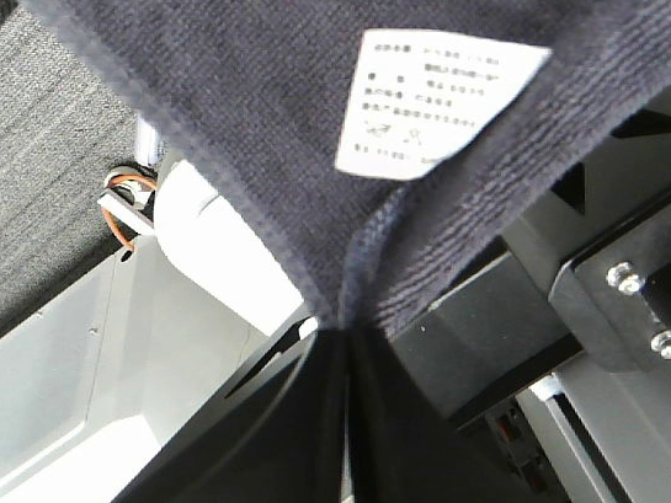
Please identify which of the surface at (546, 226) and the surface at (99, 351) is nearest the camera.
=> The surface at (546, 226)
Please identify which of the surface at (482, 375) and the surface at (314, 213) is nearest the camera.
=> The surface at (314, 213)
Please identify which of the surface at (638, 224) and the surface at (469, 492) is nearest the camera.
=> The surface at (469, 492)
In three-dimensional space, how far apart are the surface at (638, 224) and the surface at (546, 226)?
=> 1.4 inches
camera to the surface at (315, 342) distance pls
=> 4.3 inches
